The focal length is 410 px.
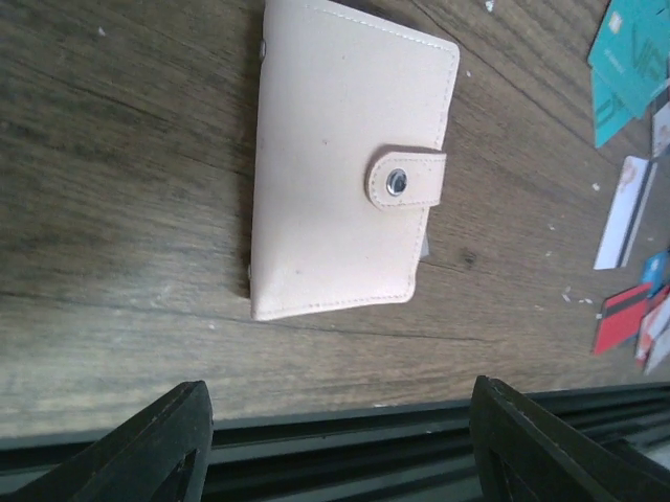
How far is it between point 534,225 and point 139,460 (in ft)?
0.803

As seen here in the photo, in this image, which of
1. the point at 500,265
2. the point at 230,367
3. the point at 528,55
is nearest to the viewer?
the point at 230,367

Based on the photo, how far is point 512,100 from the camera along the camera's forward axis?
0.680 ft

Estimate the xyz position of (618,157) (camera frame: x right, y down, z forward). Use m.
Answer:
(0.195, -0.068, 0.284)

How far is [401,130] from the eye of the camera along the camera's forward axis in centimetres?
15.0

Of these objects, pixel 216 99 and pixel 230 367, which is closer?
pixel 216 99

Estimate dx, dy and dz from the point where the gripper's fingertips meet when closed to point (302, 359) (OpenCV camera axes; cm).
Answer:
(-1.7, 1.1, 8.4)

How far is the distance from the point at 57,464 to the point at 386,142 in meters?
0.156

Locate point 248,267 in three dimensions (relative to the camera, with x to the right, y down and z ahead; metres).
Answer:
(-0.032, 0.004, 0.146)

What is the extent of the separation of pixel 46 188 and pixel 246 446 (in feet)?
0.412

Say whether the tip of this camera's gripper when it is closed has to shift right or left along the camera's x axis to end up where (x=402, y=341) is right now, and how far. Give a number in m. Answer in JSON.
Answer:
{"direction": "right", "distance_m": 0.032}

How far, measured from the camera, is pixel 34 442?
12.9 centimetres

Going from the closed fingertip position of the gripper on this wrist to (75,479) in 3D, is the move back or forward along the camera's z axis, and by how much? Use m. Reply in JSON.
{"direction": "back", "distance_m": 0.041}

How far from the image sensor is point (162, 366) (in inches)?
5.72

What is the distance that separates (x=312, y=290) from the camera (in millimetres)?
152

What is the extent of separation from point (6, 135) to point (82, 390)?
3.15 inches

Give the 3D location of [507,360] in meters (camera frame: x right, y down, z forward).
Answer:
(0.114, 0.072, 0.277)

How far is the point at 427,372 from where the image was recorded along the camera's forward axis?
0.762ft

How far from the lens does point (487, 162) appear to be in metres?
0.210

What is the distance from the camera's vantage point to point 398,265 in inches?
6.75

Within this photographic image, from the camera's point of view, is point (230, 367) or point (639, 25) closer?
point (230, 367)

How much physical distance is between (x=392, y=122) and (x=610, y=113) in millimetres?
198

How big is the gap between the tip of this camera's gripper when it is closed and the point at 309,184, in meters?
0.072

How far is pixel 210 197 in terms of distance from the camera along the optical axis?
138mm

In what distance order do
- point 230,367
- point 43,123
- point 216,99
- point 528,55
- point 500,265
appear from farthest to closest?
point 500,265 > point 528,55 > point 230,367 > point 216,99 > point 43,123

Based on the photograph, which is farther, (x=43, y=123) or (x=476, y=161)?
(x=476, y=161)

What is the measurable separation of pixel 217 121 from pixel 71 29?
0.043m
